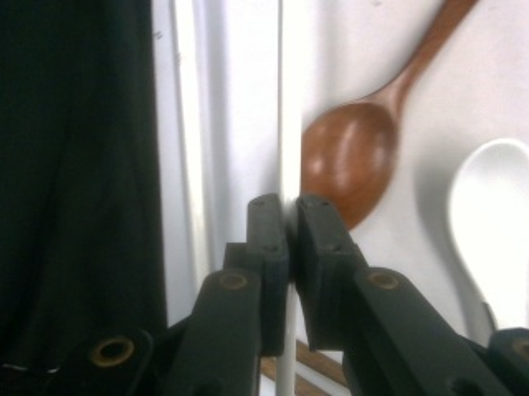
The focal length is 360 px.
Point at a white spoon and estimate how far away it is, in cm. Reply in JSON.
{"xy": [496, 187], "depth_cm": 14.9}
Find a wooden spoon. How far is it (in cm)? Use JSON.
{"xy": [352, 136], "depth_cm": 14.0}
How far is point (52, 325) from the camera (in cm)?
18.7
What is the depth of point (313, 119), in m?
0.16
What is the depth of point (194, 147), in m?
0.15
